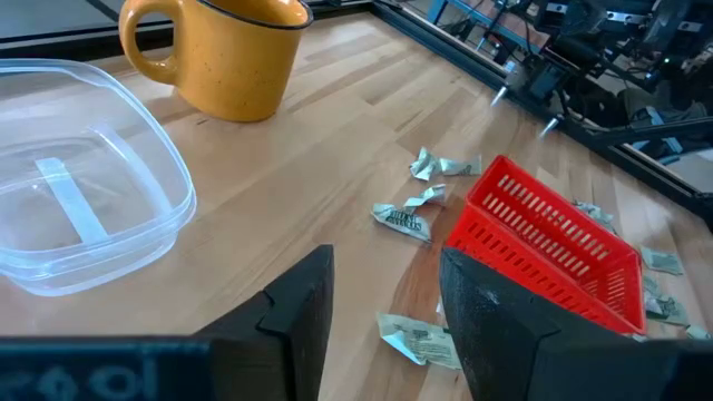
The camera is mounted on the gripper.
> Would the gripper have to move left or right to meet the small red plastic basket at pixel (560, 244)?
right
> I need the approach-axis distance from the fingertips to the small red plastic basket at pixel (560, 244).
roughly 21.6 cm
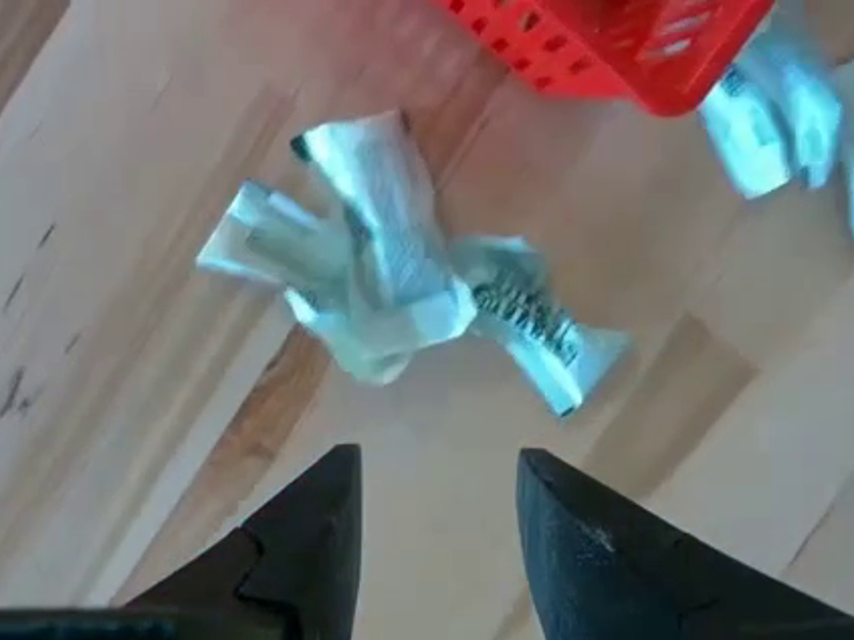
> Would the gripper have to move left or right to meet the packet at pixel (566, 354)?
right
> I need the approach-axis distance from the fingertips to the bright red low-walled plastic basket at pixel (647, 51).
roughly 5.1 cm
